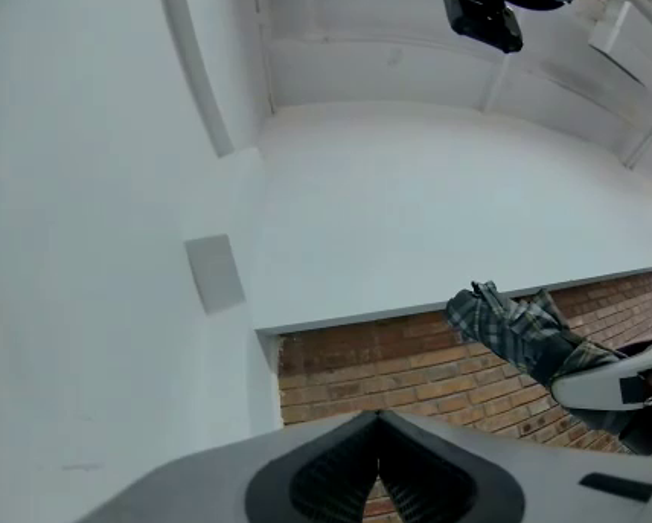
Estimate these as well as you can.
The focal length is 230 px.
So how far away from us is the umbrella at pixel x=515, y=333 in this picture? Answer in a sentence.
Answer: The camera's distance to the umbrella at pixel x=515, y=333 comes out to 0.15 metres.
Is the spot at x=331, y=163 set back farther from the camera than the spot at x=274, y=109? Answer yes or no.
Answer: No
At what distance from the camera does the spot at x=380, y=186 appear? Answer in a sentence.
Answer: As far as I can tell, the spot at x=380, y=186 is 1.04 metres from the camera.
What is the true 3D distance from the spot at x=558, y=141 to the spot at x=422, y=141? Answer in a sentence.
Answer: The distance of the spot at x=558, y=141 from the spot at x=422, y=141 is about 1.63 metres.
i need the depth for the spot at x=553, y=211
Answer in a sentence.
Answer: Along the camera's viewing axis, the spot at x=553, y=211 is 0.90 metres out.
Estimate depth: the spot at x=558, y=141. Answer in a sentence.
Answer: Looking through the camera, the spot at x=558, y=141 is about 1.42 metres away.
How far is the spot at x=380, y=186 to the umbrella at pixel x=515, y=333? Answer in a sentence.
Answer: The distance of the spot at x=380, y=186 from the umbrella at pixel x=515, y=333 is about 0.99 metres.
